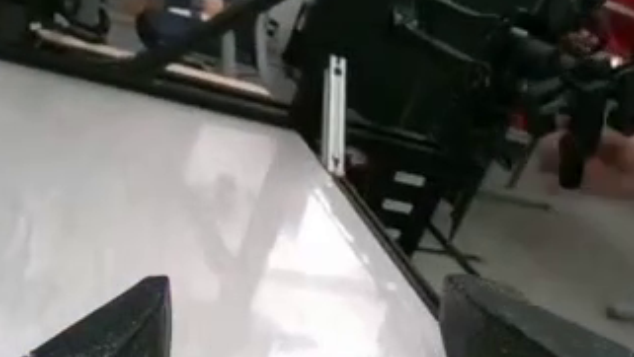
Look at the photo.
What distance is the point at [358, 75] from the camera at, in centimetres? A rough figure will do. 85 cm
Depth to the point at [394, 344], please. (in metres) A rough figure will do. 0.46 m
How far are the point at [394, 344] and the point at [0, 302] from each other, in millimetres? 263 mm
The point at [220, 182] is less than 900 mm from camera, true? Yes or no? yes
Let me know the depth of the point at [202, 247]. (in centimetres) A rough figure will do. 48 cm
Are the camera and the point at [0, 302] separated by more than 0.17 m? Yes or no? yes
